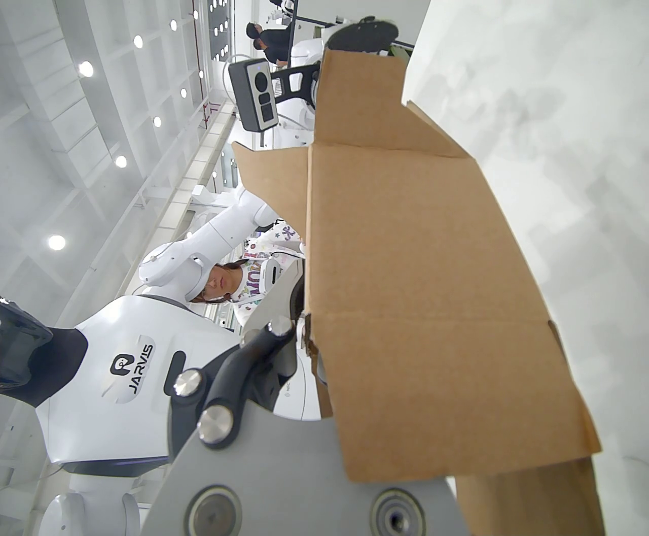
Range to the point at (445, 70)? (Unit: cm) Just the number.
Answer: 35.6
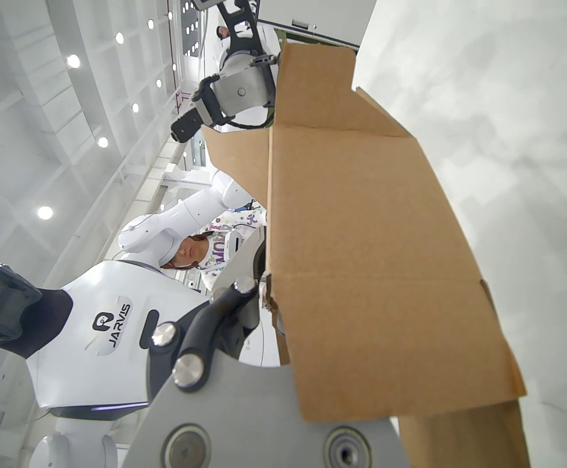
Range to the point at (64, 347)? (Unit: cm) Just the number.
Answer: 31.9
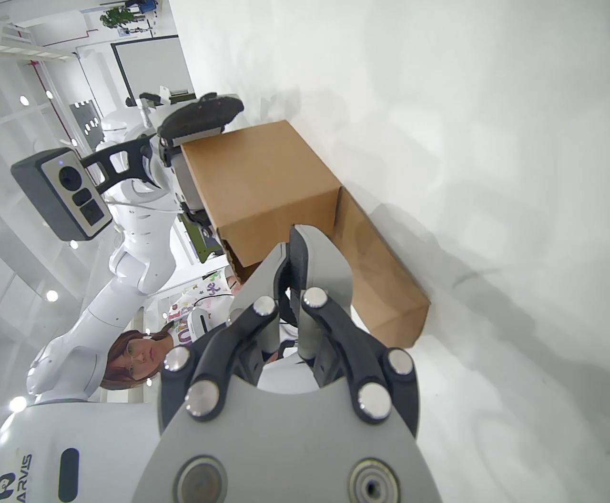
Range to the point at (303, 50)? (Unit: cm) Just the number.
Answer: 11.8
